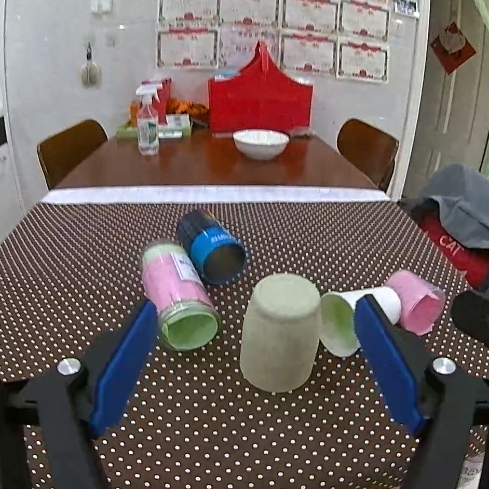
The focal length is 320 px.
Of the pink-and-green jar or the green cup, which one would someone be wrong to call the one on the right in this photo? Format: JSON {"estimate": "the pink-and-green jar"}
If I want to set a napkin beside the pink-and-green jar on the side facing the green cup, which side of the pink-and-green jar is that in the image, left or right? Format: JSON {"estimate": "right"}
